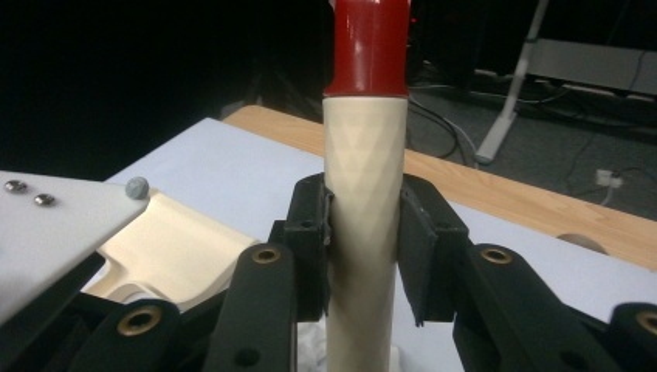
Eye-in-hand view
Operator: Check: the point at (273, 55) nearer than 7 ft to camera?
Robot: Yes
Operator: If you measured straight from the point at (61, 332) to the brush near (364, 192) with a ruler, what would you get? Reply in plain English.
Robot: I get 0.4 ft.
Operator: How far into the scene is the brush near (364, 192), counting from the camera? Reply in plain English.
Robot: I'd say 0.3 ft.
